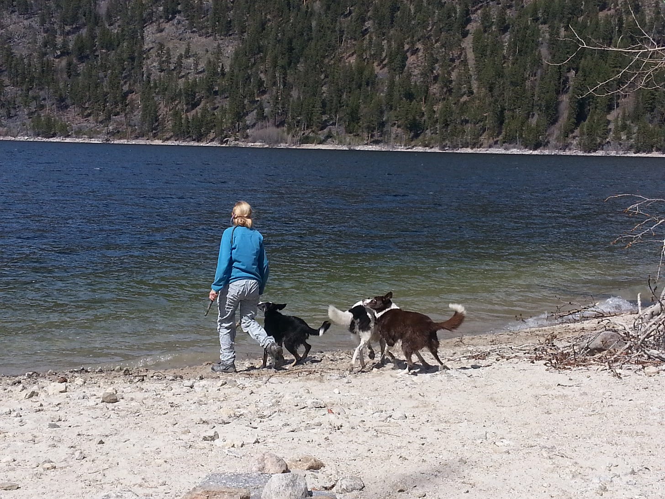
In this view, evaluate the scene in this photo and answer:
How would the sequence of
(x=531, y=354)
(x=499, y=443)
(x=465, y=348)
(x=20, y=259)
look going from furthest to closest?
(x=20, y=259) > (x=465, y=348) > (x=531, y=354) > (x=499, y=443)

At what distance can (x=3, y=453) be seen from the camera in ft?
19.6

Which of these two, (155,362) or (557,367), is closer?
(557,367)

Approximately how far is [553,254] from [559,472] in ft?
60.2

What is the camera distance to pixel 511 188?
56344 mm

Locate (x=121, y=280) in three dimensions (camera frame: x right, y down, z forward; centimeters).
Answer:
(-551, 82, 1705)

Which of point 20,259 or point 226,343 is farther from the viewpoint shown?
point 20,259

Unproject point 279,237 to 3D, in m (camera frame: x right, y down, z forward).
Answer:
(-2.12, -0.49, 26.25)

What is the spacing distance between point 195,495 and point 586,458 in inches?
129

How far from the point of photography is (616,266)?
20.4 metres

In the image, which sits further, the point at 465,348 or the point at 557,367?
the point at 465,348

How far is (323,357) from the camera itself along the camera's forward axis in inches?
434

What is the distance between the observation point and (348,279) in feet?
58.8

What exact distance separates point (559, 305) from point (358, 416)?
9.72m

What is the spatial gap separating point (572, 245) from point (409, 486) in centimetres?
2179

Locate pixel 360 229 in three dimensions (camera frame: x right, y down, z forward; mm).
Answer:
(1236, -909, 29203)

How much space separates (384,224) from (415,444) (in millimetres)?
25189

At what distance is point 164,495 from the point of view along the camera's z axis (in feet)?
16.6

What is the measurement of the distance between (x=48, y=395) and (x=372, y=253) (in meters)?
15.4

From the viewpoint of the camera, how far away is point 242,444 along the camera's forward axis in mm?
6105

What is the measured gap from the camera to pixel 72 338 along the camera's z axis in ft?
39.9

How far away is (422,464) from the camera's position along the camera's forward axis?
5625mm

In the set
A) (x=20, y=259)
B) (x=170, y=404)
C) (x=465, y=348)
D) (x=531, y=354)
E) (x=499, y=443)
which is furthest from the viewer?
(x=20, y=259)
